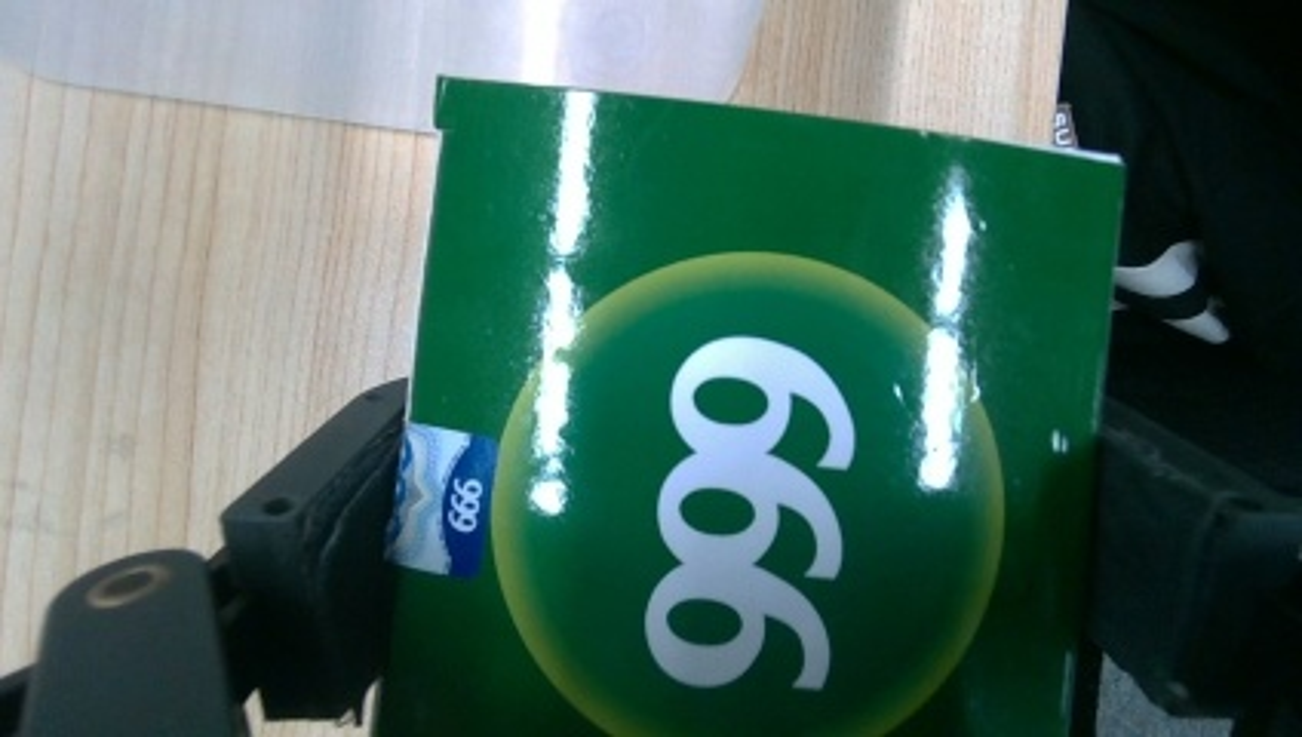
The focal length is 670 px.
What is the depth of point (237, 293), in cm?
14.8
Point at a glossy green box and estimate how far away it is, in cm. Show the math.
Location: (763, 342)
Opposite edges: (409, 406), (1091, 466)
Size in the image = sqrt((1091 - 409)**2 + (466 - 406)**2) = 685 px
Actual size ~ 7.5 cm
Distance from the camera = focal length * actual size / size in the image = 670 * 7.5 / 685 = 7.3 cm
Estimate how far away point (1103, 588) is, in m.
0.072
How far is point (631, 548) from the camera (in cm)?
7.2
